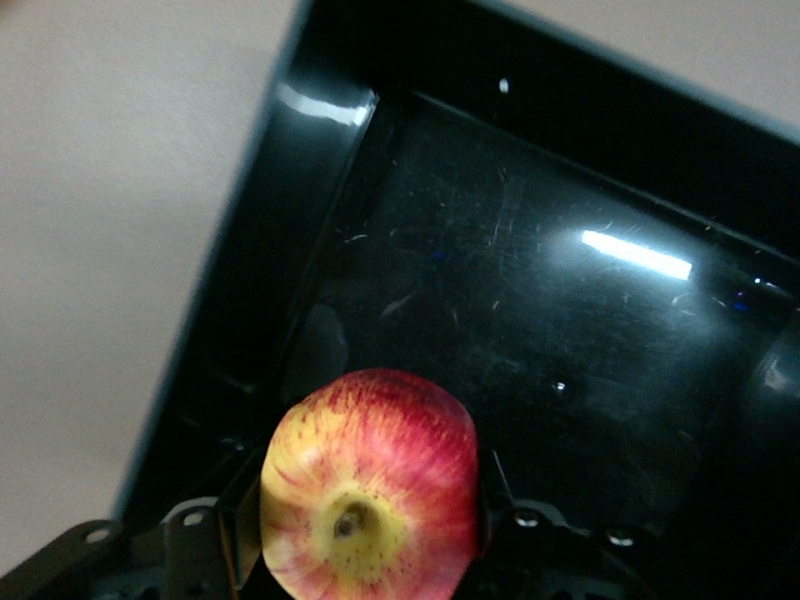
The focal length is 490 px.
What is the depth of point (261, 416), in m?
0.277
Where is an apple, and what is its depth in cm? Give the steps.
Location: (370, 488)
Endpoints: (260, 484), (476, 484)
Size in pixels = 476 - 260 = 216 px
True size ≈ 6.0 cm
Distance from the camera = focal length * true size / size in pixels = 490 * 6.0 / 216 = 13.6 cm
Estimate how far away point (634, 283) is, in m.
0.248
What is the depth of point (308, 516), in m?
0.129
